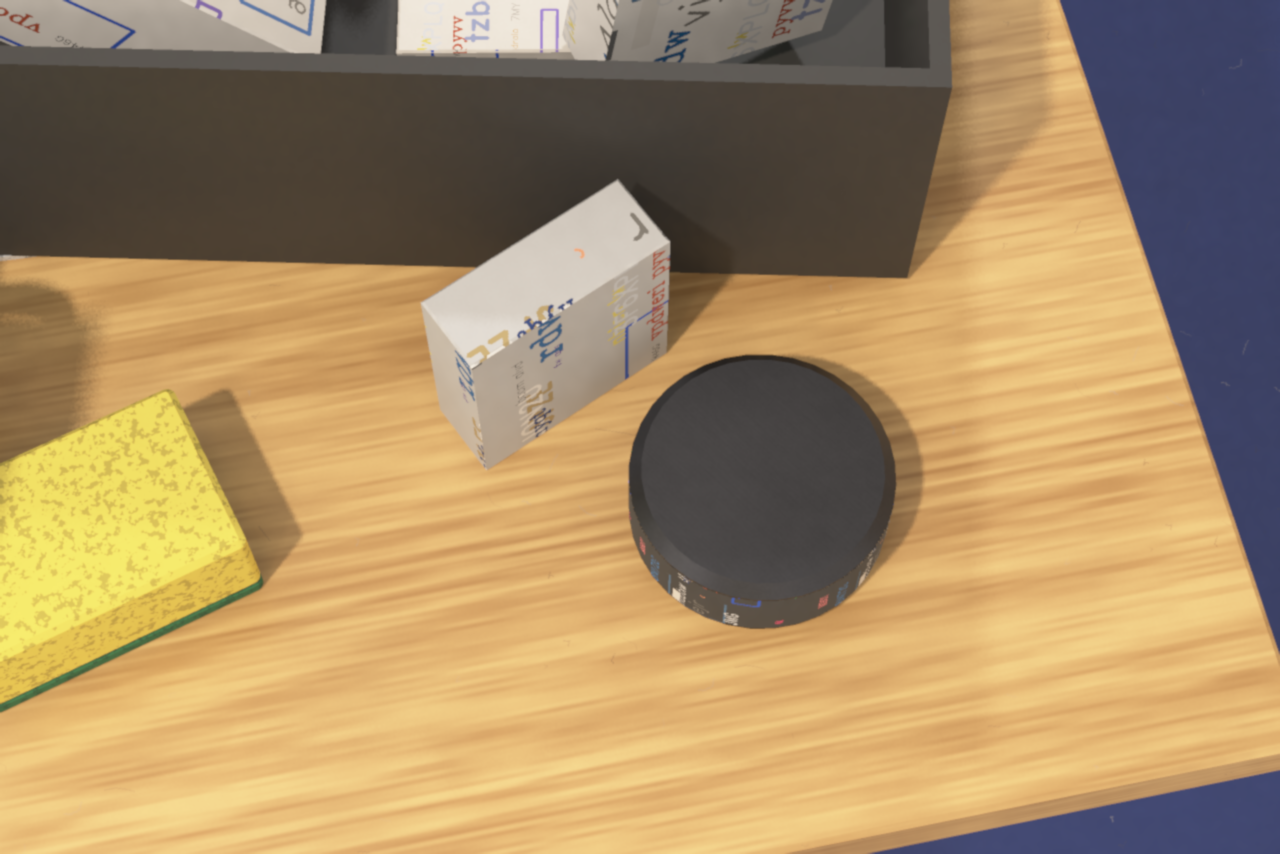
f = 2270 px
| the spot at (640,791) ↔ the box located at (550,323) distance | 0.15 m. |
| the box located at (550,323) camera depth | 0.69 m. |
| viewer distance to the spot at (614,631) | 0.73 m. |
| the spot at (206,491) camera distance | 0.71 m. |
